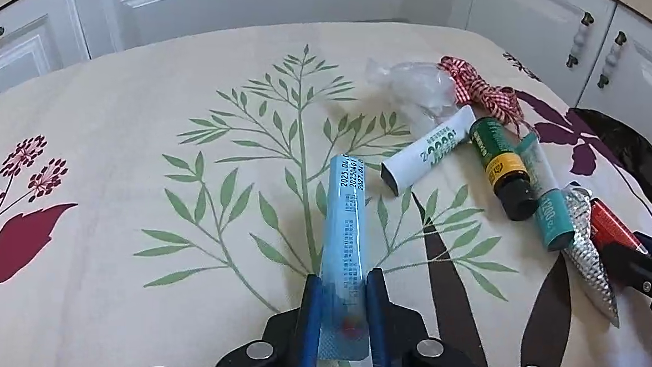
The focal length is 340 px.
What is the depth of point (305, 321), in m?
0.089
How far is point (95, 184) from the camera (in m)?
0.173
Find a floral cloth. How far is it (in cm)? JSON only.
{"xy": [124, 214], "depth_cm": 15.9}
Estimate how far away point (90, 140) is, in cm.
20.3
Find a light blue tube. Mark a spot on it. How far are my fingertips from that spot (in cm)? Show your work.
Where the fingertips would meet: at (342, 288), depth ≈ 13.1 cm
Light blue tube: at (343, 332), depth ≈ 11.4 cm
Ahead = object depth − fingertip depth = 11.4 − 13.1 = -1.7 cm
Right of the fingertips ≈ 0.0 cm
Down from the fingertips ≈ 1.2 cm
Straight-line distance = √(ahead² + right² + down²) = √((-1.7)² + 0.0² + 1.2²) = 2.1 cm
